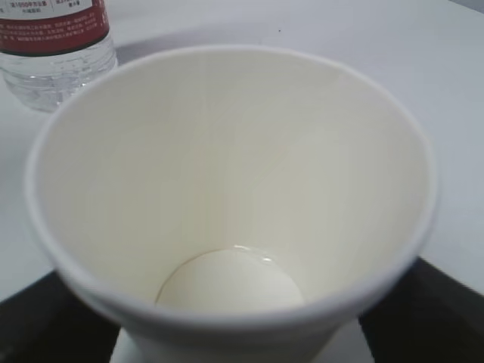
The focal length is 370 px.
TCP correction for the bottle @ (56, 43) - left 9.4 cm, up 5.2 cm
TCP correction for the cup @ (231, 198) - left 0.3 cm, up 0.5 cm
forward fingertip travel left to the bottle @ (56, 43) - 10.7 cm
